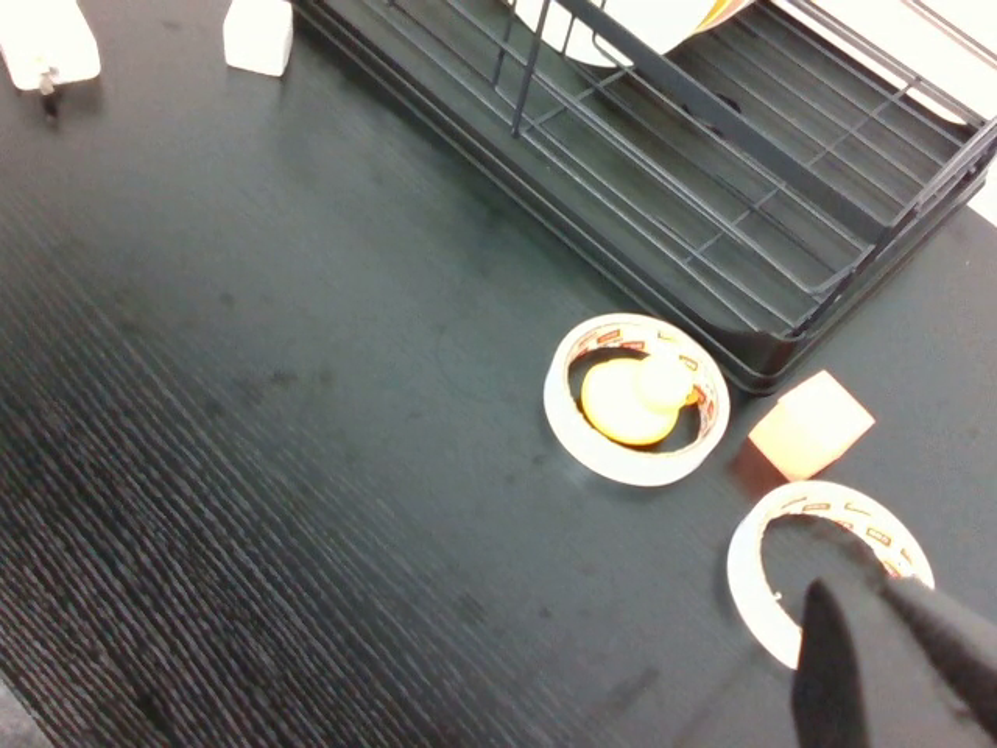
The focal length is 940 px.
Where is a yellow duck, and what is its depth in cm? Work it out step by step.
Position in the image: (634, 398)
Edge pixels: (633, 358), (644, 445)
Apparent size = √((644 − 633)² + (445 − 358)²) = 88 px
Actual size ≈ 4.6 cm
Distance from the camera = focal length × actual size / apparent size = 940 × 4.6 / 88 = 49.1 cm
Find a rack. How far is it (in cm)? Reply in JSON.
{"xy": [742, 178], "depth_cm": 60.0}
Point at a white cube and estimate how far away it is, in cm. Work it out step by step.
Position in the image: (257, 31)
Edge pixels: (225, 38), (292, 38)
Apparent size = 292 − 225 = 67 px
Actual size ≈ 3.9 cm
Distance from the camera = focal length × actual size / apparent size = 940 × 3.9 / 67 = 54.7 cm
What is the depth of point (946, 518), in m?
0.505
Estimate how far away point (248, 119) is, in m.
0.550
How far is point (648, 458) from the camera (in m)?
0.463
